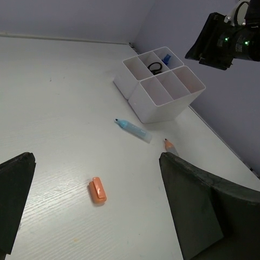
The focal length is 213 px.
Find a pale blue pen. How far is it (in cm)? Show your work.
Pixel: (133, 130)
Opposite edges: (115, 119), (151, 139)
Size in pixels = √((151 - 115)² + (139 - 119)²) = 41 px
Actual size ≈ 10.4 cm
Depth = focal length · actual size / size in pixels = 213 · 10.4 / 41 = 54.0 cm
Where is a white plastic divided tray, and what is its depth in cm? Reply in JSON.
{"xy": [164, 108], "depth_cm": 55.0}
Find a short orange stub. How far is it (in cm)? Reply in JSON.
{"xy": [97, 189], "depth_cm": 37.2}
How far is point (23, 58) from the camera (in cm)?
55.5
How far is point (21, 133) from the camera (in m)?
0.404
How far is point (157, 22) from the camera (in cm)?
84.4
